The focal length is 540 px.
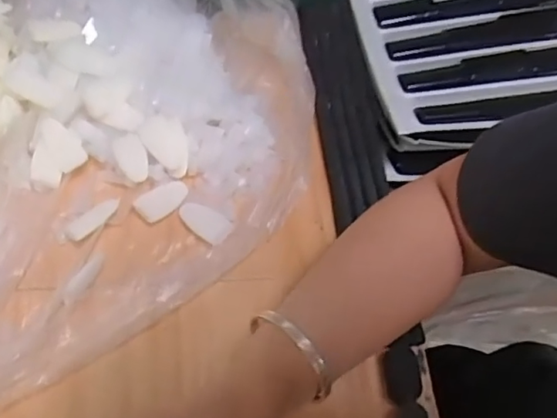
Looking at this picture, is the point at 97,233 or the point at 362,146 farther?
the point at 362,146

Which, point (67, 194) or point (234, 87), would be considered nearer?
point (67, 194)

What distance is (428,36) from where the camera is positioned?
23.57 inches

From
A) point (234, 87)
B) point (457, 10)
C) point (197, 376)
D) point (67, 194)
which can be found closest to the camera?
point (197, 376)

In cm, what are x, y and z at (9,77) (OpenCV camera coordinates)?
(-20.6, -10.1, 40.2)

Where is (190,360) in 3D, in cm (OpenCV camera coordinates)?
(-6.3, 10.9, 37.5)

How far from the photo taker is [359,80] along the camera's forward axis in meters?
0.51

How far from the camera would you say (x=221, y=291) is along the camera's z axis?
1.292 ft

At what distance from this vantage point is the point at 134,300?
37.1cm

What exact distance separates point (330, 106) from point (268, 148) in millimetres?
74

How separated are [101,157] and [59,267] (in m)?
0.10

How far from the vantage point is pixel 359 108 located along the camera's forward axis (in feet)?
1.63

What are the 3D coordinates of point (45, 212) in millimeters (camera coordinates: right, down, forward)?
(-185, 2, 409)

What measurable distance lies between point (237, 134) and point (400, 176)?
7.61 inches

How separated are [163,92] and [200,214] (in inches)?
4.48

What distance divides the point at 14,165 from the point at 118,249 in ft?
0.35

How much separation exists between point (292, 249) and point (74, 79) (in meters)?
0.23

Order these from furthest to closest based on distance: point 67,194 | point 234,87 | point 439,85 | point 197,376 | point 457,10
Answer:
1. point 457,10
2. point 439,85
3. point 234,87
4. point 67,194
5. point 197,376

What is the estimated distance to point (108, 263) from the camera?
1.272 feet

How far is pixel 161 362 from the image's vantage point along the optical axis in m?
0.37

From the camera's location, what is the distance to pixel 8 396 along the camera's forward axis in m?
0.33

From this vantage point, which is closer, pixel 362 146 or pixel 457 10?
pixel 362 146

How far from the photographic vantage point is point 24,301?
0.37 meters
